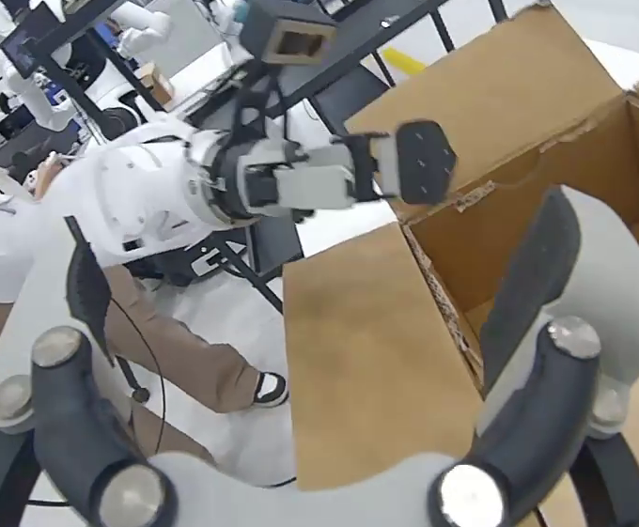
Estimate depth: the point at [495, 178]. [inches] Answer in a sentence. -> The distance from the camera to the point at [495, 178] is 16.5 in.
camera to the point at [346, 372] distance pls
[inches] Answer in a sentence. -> From the lens, the point at [346, 372] is about 13.2 in away.
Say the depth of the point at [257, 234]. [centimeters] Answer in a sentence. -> Seen from the camera, the point at [257, 234] lies at a depth of 111.5 cm.
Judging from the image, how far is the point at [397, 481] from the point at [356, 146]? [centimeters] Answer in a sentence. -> A straight line from the point at [397, 481] to the point at [356, 146] would be 26.6 cm long.
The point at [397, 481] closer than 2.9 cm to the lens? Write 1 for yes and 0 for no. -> 0
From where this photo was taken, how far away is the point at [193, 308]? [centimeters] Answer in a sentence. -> From where the picture was taken, the point at [193, 308] is about 179.5 cm away.
